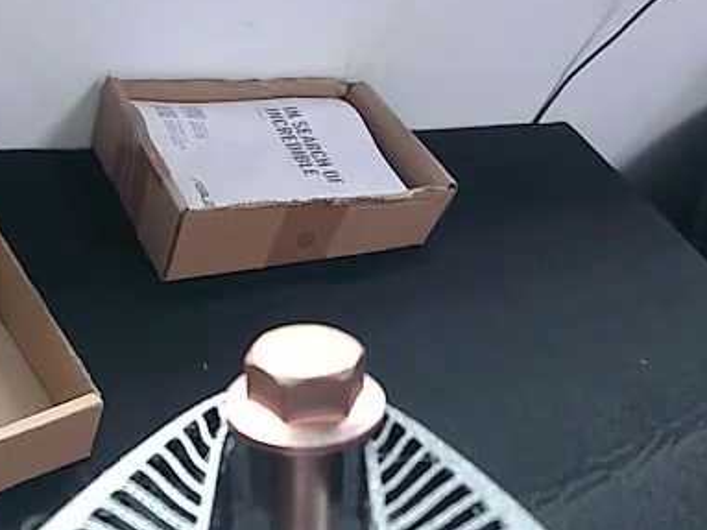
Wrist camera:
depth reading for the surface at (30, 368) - 33.5 centimeters.
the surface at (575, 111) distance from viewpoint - 72.6 centimeters.
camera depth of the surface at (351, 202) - 45.9 centimeters.
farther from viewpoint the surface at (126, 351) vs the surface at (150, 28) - The surface at (150, 28).
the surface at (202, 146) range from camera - 44.8 centimeters.
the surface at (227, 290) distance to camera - 43.7 centimeters.
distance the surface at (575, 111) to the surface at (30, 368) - 53.5 centimeters.
